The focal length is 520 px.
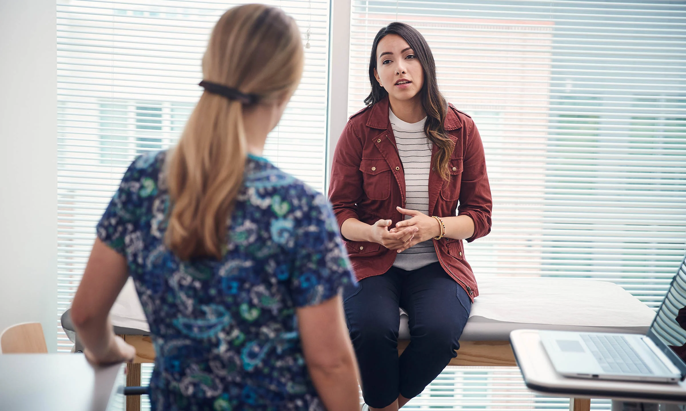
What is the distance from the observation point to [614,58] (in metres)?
2.61

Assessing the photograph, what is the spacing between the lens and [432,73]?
2.09m

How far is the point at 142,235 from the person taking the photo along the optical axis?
88cm

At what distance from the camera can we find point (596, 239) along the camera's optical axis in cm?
270

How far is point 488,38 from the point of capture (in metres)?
2.55

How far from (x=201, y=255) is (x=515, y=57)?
2210mm

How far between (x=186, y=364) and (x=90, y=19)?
216 cm

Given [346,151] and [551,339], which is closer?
[551,339]

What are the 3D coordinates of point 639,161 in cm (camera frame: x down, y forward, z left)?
(-23, 268, -154)

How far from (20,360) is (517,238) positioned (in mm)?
2256

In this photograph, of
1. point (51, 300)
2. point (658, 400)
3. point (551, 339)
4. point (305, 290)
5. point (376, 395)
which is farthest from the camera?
point (51, 300)

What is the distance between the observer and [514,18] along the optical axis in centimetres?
256

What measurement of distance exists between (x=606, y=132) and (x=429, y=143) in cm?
116

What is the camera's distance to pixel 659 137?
2678mm

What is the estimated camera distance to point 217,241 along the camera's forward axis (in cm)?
81

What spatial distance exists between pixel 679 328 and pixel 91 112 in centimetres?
251

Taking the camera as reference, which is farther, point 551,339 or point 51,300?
point 51,300

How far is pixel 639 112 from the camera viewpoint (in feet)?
8.71

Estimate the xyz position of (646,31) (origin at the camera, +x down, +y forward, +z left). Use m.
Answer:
(-0.89, 2.64, -1.55)

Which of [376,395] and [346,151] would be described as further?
[346,151]

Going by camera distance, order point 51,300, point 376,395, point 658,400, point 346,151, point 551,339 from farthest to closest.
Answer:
point 51,300
point 346,151
point 376,395
point 551,339
point 658,400

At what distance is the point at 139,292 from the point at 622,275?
8.49 ft

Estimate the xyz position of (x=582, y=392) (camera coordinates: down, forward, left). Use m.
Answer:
(0.38, 1.04, -0.48)
